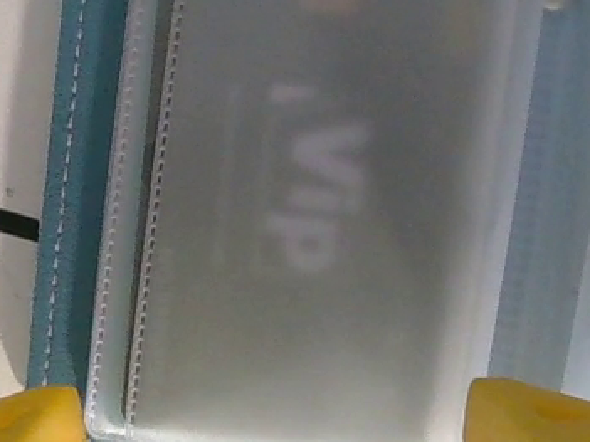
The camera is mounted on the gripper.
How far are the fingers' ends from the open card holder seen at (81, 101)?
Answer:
0.061 m
